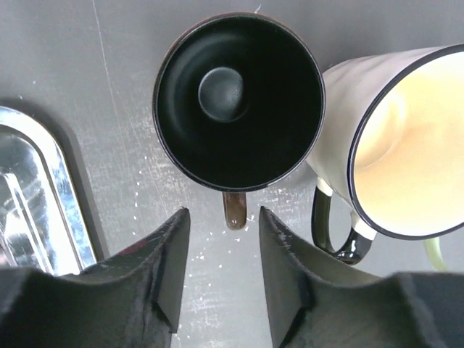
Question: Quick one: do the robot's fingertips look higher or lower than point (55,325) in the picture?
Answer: Higher.

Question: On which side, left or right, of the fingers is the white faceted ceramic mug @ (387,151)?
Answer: right

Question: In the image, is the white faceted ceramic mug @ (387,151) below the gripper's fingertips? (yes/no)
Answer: No.

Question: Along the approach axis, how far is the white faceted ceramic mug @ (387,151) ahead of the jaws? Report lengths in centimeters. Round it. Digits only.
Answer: 6

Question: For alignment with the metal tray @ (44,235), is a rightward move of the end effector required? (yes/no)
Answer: No.

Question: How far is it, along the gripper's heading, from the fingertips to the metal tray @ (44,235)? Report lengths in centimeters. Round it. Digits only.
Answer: 2

